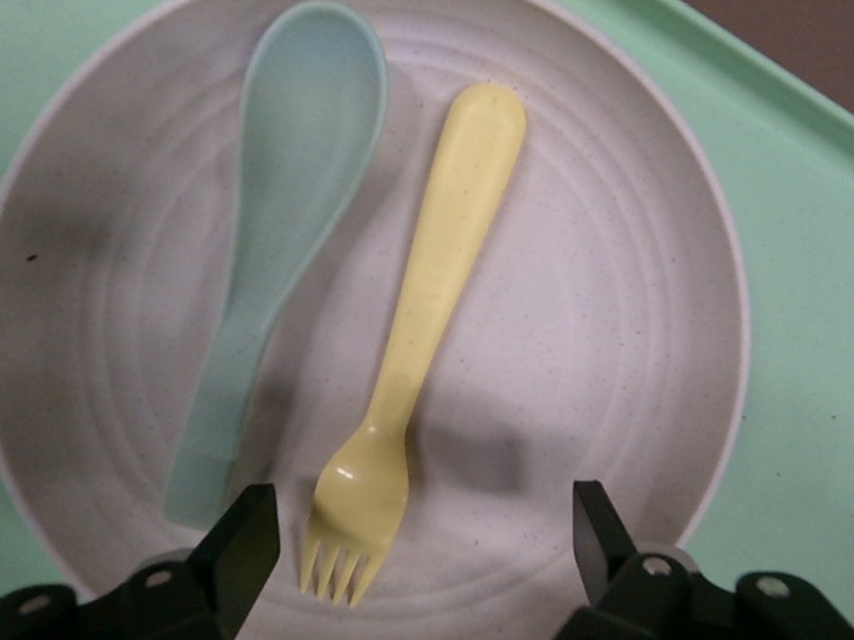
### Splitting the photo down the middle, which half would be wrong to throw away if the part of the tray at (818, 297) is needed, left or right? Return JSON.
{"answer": "right"}

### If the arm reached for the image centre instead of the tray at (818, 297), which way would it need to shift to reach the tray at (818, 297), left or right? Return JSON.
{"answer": "right"}

